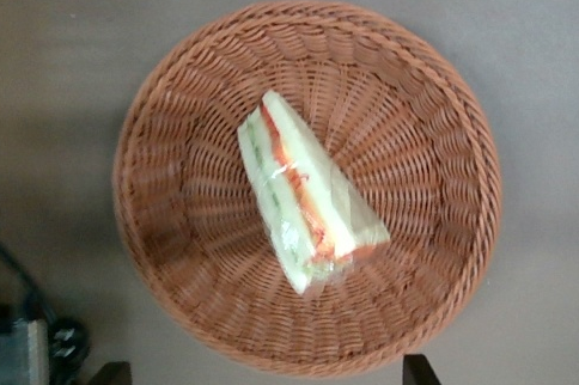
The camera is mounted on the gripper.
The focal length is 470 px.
[request] To push the round reddish-brown wicker basket near [166, 86] aside, should the gripper travel along the left or right part of the frame?
[reply] left
[request] To reach the round reddish-brown wicker basket near [166, 86] from the image centre, should the gripper move towards or away from the image's right edge?
[reply] away from
